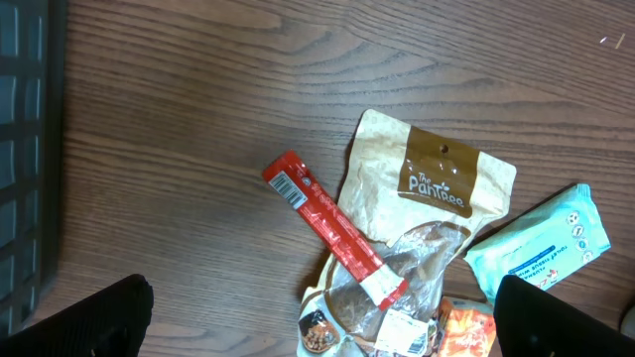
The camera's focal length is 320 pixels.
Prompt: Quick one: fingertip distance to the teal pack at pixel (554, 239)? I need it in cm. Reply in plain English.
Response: From the end effector fingertips to the teal pack at pixel (554, 239) it is 29.4 cm.

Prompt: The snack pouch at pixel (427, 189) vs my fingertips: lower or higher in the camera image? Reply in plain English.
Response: The snack pouch at pixel (427, 189) is higher in the camera image.

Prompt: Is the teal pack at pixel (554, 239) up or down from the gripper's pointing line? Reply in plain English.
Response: In the gripper's frame, pointing straight at the teal pack at pixel (554, 239) requires the gripper to move down.

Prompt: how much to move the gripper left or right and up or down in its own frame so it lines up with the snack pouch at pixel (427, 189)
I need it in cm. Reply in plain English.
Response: The sideways and vertical offset from the gripper's axis to the snack pouch at pixel (427, 189) is 8.9 cm to the right and 5.2 cm down.

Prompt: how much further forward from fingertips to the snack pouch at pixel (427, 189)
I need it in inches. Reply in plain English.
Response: Counting only the direction the gripper points, the snack pouch at pixel (427, 189) is ahead of the jaw tips by 6.4 in.

